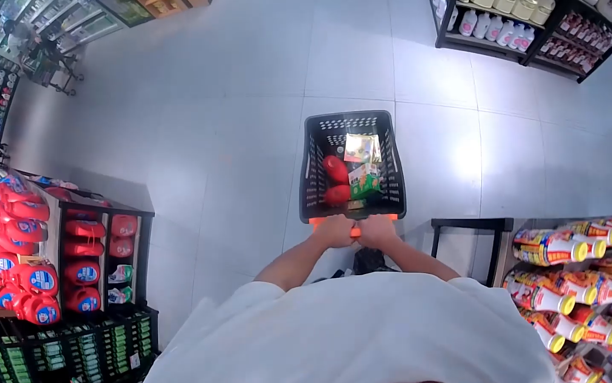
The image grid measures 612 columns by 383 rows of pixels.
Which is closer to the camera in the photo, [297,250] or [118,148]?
[297,250]

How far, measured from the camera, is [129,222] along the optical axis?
155.7cm

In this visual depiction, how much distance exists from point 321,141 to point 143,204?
1.464 m

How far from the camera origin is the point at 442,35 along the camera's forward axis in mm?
1331

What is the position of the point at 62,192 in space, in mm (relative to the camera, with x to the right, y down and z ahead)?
(-1872, 90, 1400)

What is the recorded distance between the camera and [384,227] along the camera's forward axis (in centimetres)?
63.9

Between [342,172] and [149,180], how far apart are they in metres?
1.494

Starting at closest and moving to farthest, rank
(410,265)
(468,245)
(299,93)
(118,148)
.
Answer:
(410,265), (468,245), (299,93), (118,148)

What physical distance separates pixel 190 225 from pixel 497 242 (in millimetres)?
1729

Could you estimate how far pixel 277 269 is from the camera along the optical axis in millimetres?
457

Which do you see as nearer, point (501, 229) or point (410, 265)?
point (410, 265)

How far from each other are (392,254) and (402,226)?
0.930m

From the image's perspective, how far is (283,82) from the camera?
5.479 ft

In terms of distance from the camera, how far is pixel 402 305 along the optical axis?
1.006 feet

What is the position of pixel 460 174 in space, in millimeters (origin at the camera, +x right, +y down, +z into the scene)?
(945, -71, 1405)

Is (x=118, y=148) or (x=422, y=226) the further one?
(x=118, y=148)

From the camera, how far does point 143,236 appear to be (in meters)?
1.680

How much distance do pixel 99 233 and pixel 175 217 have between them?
576mm

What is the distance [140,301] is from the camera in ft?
5.469

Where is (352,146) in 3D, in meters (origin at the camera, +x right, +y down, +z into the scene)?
(0.216, -0.204, 1.194)

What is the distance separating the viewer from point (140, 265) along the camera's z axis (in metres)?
1.674

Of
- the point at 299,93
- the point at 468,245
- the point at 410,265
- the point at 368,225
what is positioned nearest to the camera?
the point at 410,265

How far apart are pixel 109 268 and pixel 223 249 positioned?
0.841 m
